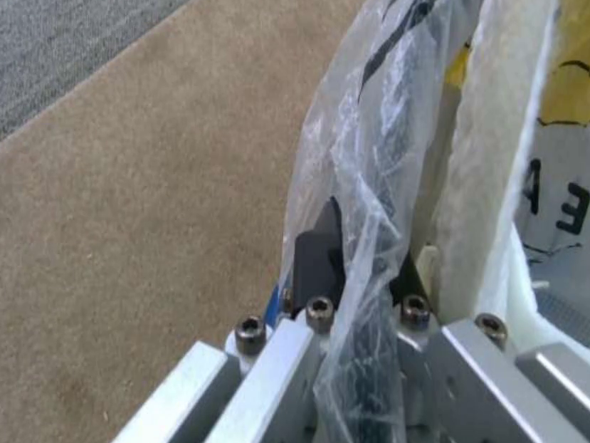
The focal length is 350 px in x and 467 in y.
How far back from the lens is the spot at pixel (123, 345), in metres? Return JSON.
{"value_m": 0.357}
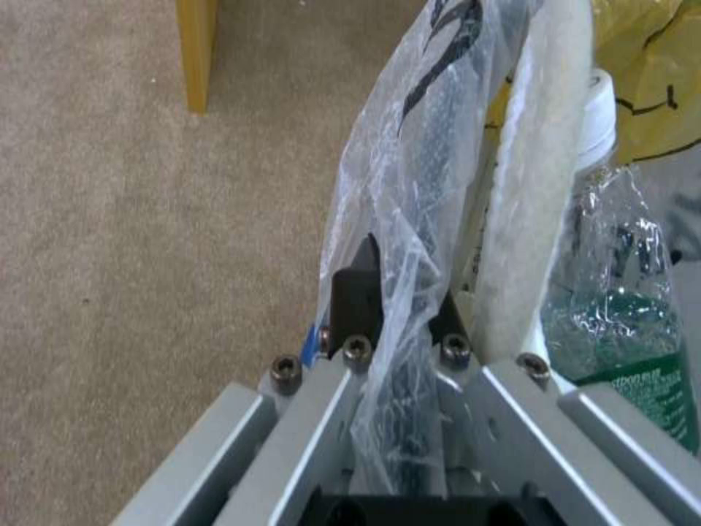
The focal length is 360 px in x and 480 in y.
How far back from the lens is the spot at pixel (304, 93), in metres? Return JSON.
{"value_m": 0.620}
